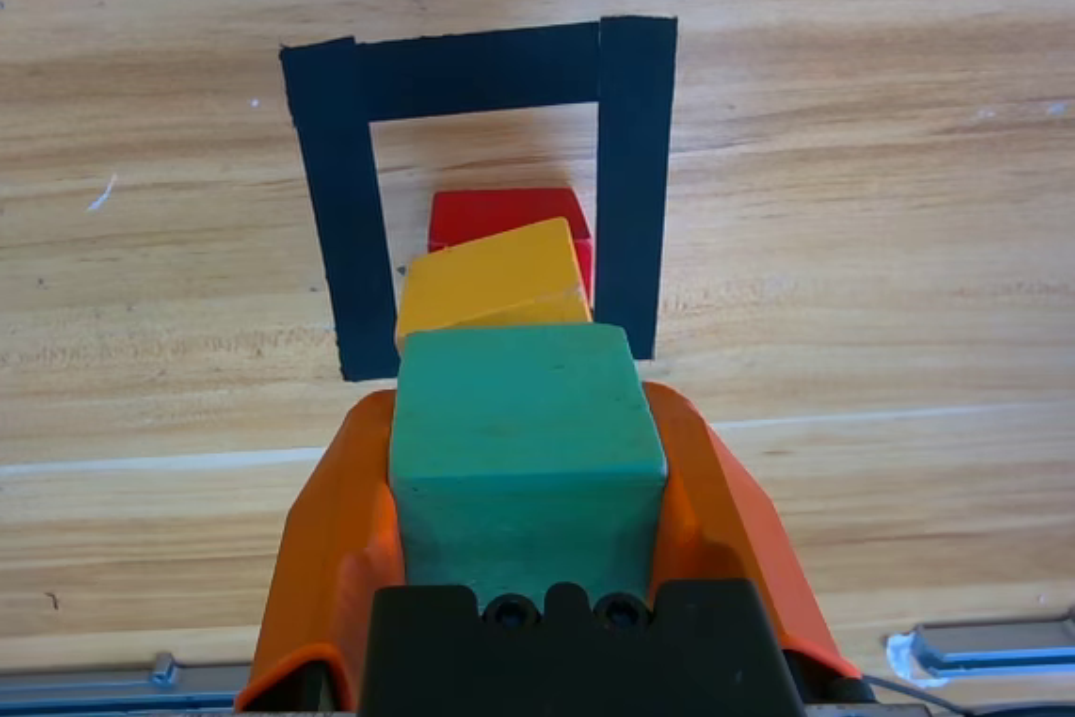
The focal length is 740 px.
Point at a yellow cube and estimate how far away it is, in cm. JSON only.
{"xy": [513, 277], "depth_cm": 15.3}
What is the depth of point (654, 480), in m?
0.106
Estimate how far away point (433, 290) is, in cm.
15.9
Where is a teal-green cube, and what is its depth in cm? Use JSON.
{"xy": [524, 450], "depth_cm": 11.0}
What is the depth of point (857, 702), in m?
0.079
